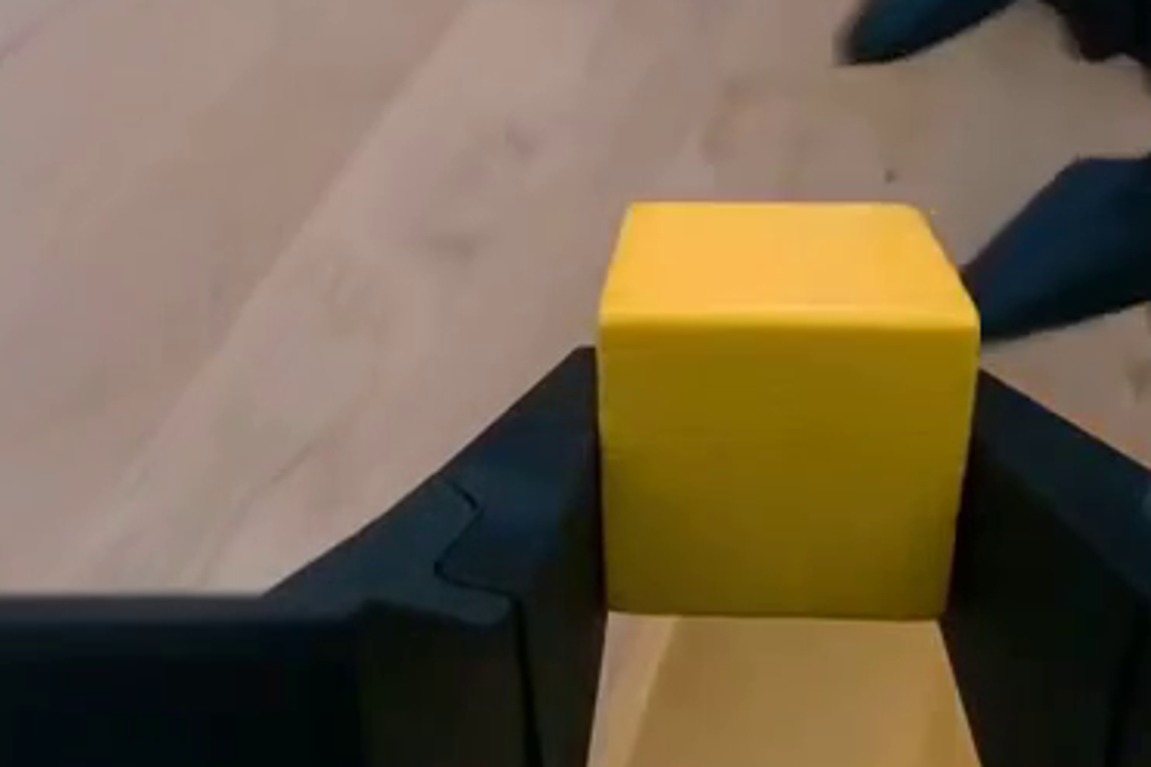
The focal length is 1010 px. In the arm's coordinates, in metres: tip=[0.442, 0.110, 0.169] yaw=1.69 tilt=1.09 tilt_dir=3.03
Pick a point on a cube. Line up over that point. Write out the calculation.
Cube: pixel (783, 402)
Spot straight below the gripper: (758, 413)
Gap right in the picture ≈ -0.012 m, after correcting for the viewing angle (in raw pixels, the point is right of the landing spot)
Gap up in the picture ≈ -0.015 m
Picture right, in the arm's axes = (cos(yaw), sin(yaw)) = (cos(1.69), sin(1.69)) = (-0.119, 0.993)
Picture up, in the arm's axes = (-sin(yaw), cos(yaw)) = (-0.993, -0.119)
Move = gap right × picture right + gap up × picture up = -0.012 × (-0.119, 0.993) + (-0.015) × (-0.993, -0.119) = (0.016, -0.010) m
New position = tip + move = (0.442, 0.110) + (0.016, -0.010) = (0.458, 0.100) m
Distance to move = √(0.016² + (-0.010)²) = 0.019 m
Lined up to begin with (within 0.02 m)? 0.019 < 0.02, so yes
